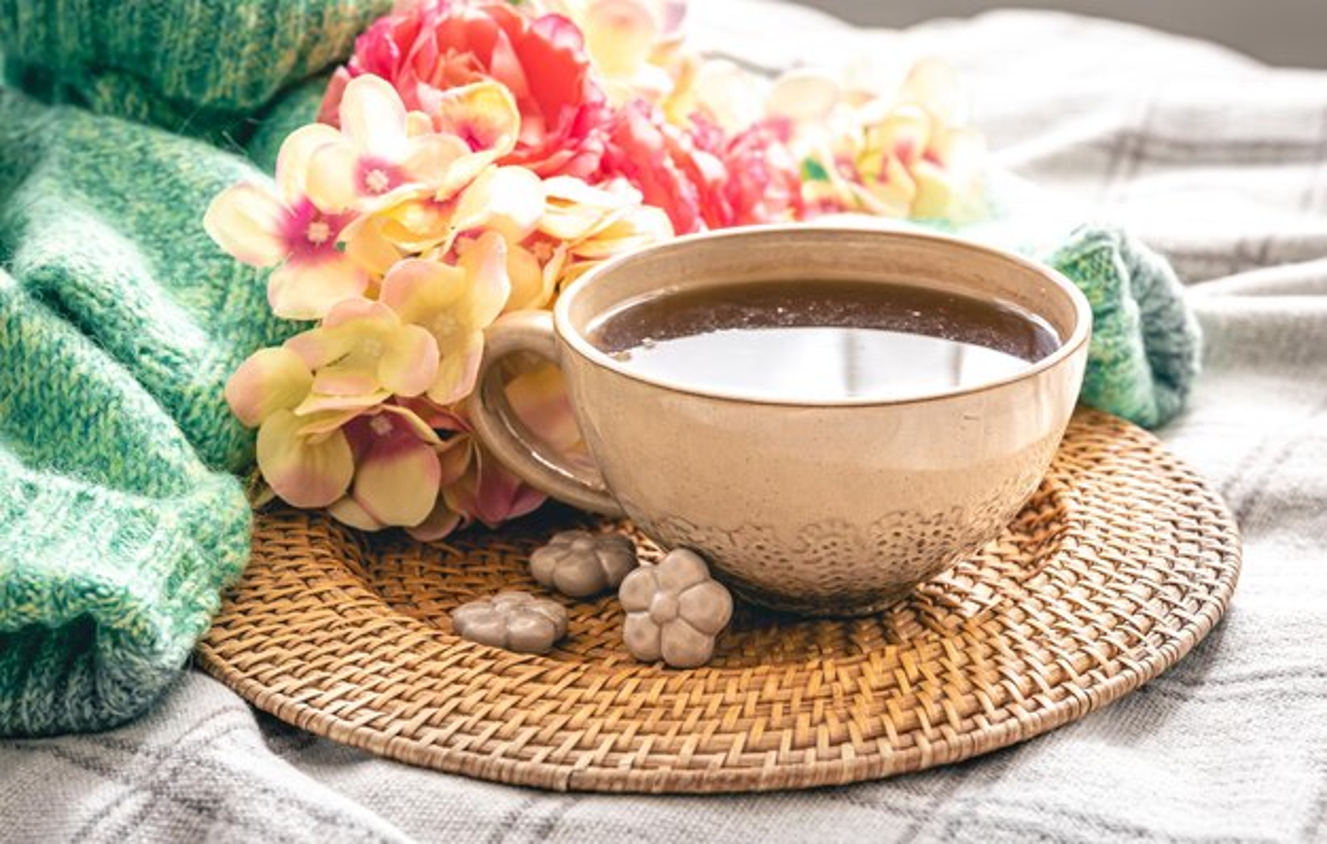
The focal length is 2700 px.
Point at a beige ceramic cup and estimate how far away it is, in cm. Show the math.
Position in the image: (810, 454)
Endpoints: (471, 416), (1060, 429)
Apparent size = sqrt((1060 - 471)**2 + (429 - 416)**2) = 589 px
True size ~ 13.8 cm
Distance from the camera = focal length * true size / apparent size = 2700 * 13.8 / 589 = 63.3 cm
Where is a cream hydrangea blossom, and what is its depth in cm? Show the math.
Position in the image: (408, 302)
Endpoints: (348, 522), (467, 85)
Apparent size = sqrt((467 - 348)**2 + (522 - 85)**2) = 453 px
True size ~ 11.6 cm
Distance from the camera = focal length * true size / apparent size = 2700 * 11.6 / 453 = 69.1 cm
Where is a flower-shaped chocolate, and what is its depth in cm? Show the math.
Position in the image: (675, 611)
Endpoints: (670, 664), (679, 550)
Apparent size = sqrt((679 - 670)**2 + (664 - 550)**2) = 114 px
True size ~ 2.7 cm
Distance from the camera = focal length * true size / apparent size = 2700 * 2.7 / 114 = 63.9 cm
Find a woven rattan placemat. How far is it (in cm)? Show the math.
Position in the image: (768, 675)
Endpoints: (217, 675), (1226, 599)
Apparent size = sqrt((1226 - 217)**2 + (675 - 599)**2) = 1012 px
True size ~ 24.1 cm
Distance from the camera = focal length * true size / apparent size = 2700 * 24.1 / 1012 = 64.3 cm
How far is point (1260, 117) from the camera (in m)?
1.010
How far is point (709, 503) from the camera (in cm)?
63.2
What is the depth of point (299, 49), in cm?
79.6
